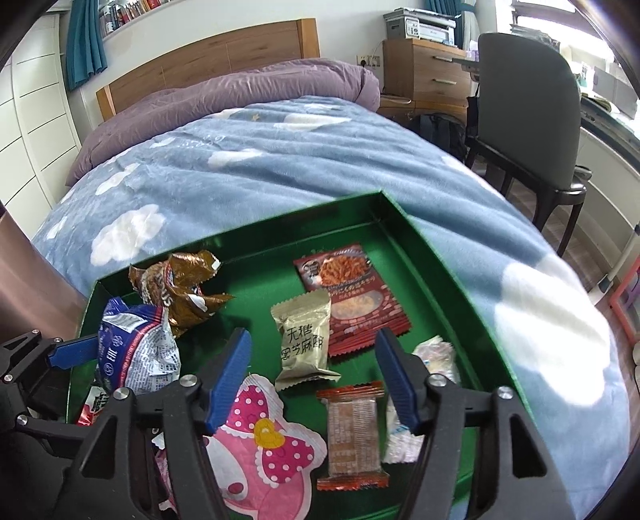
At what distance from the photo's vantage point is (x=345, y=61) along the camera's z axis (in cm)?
119.7

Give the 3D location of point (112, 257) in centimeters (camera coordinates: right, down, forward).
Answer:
(-25.4, -1.4, 23.7)

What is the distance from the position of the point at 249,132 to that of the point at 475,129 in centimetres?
125.3

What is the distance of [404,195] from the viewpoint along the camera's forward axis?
0.23m

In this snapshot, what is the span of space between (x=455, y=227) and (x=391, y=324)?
0.408 feet

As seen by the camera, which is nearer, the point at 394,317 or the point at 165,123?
the point at 394,317

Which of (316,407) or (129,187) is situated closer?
(316,407)

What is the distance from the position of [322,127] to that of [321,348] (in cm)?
45.4

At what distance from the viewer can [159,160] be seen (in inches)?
18.56

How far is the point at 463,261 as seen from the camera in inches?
6.72

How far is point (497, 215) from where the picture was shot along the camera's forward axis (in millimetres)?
206

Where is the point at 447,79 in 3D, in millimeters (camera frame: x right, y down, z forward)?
(819, -1139, 993)

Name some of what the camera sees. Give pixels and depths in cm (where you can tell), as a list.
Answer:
- pink polka-dot bow-shaped packet (264,448): 10.5 cm
- pale gold sachet (304,340): 13.1 cm
- orange-edged clear wafer pack (352,436)
- white wrapper (436,356): 10.4 cm
- dark red flat packet (352,296): 16.0 cm

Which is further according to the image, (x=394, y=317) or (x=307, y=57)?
(x=307, y=57)

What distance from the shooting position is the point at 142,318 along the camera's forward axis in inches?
5.17

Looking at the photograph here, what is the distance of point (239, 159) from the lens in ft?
1.16

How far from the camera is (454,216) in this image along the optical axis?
0.673 feet

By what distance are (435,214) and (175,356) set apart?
0.795 ft
